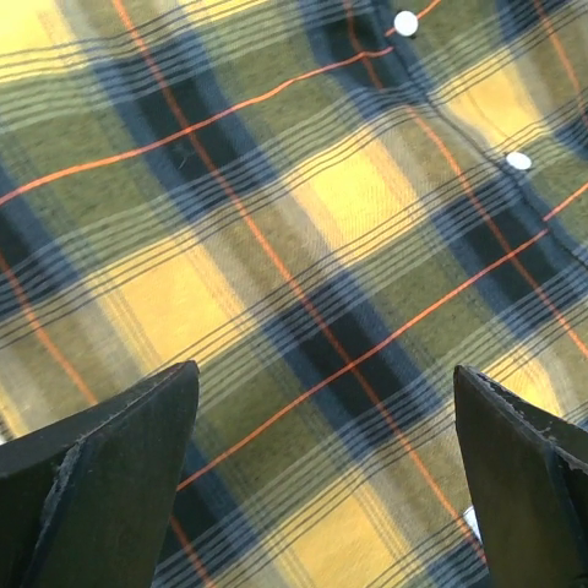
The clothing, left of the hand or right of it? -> left
